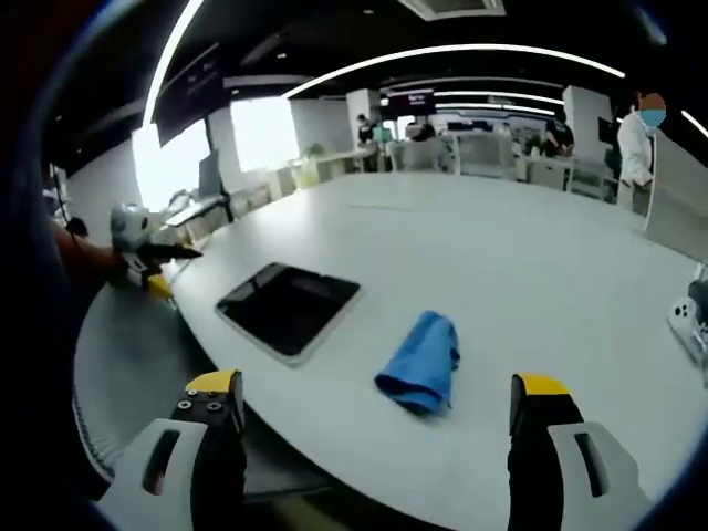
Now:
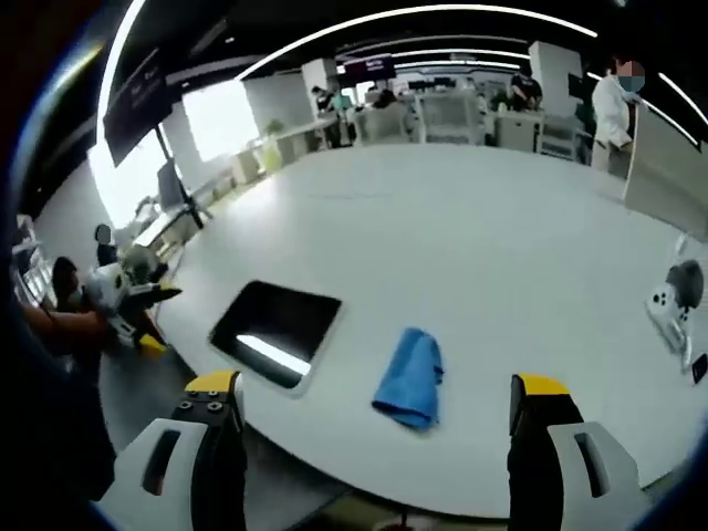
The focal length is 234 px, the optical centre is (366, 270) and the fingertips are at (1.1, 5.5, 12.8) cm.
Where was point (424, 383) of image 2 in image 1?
[439, 363]
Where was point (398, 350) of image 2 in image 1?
[414, 328]
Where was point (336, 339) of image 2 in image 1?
[349, 318]
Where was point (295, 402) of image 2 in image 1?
[294, 371]
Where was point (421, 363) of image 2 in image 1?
[437, 343]
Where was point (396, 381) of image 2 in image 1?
[409, 357]
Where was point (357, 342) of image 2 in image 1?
[371, 322]
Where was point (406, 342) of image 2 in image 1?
[423, 322]
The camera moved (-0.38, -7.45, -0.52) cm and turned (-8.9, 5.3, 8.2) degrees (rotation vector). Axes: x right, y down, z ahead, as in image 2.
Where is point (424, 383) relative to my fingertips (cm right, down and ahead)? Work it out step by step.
Match in image 1: (439, 363)
Lens distortion: too large to triangulate
Depth by eye ≈ 21.4 cm
Right of the camera ≈ 5.9 cm
Down from the camera ≈ 11.6 cm
From the fingertips = (right, down, depth) − fingertips = (5.9, 11.6, 21.4) − (1.1, 5.5, 12.8) = (4.8, 6.1, 8.6) cm
If I closed now, would that point be between the fingertips? no
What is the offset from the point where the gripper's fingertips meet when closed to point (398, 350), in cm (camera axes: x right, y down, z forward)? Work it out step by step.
Match in image 1: (414, 328)
Lens distortion: small
Corrected for the turn = (414, 328) rotated by (8.9, -5.3, -8.2) degrees = (396, 284)
Parallax in y = 284 − 350 = -66 px
Pixels from centre = 284 − 270 = 14 px
Depth = (focal length × move down − pixels from centre × move ahead) / parallax = (234 × (-7.45) − 14 × (-0.52)) / (-66) = (-1743.3 − (-7.28)) / (-66) = -1736.02 / (-66) = 26.3 cm
Right of the camera ≈ 3.8 cm
Down from the camera ≈ 9.4 cm
From the fingertips = (right, down, depth) − fingertips = (3.8, 9.4, 26.3) − (1.1, 5.5, 12.8) = (2.7, 3.9, 13.5) cm
If I closed now, would that point be between the fingertips? no
